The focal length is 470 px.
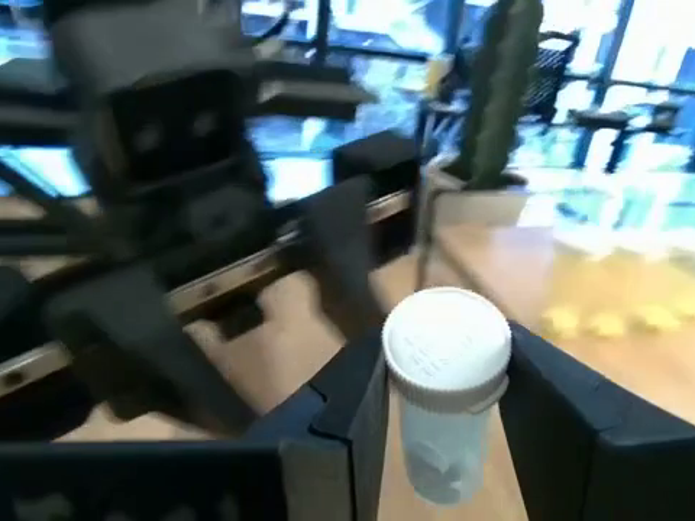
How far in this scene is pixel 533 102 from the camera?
2248mm

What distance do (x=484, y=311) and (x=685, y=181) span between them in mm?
5032

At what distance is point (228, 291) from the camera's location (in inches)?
6.87

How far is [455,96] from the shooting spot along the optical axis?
7.301ft

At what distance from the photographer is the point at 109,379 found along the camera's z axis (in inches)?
6.07

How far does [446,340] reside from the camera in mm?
92

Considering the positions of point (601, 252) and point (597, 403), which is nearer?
point (597, 403)

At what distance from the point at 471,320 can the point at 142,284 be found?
3.98 inches

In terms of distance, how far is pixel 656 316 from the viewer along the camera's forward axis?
0.268m

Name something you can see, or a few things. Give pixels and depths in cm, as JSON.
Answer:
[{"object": "pale blue bottle", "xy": [445, 394], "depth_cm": 8.7}]

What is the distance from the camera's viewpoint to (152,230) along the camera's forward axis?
17.1cm

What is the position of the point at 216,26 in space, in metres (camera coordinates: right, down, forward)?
(-0.044, -0.080, 0.164)

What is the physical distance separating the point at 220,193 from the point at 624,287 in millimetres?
217

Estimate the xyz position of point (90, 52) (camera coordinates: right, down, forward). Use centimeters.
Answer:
(-7.3, -6.0, 14.2)

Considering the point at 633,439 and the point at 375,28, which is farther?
the point at 375,28

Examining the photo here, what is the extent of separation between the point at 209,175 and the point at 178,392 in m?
0.076

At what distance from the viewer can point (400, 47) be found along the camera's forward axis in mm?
3380

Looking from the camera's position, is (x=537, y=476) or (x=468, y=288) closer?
(x=537, y=476)
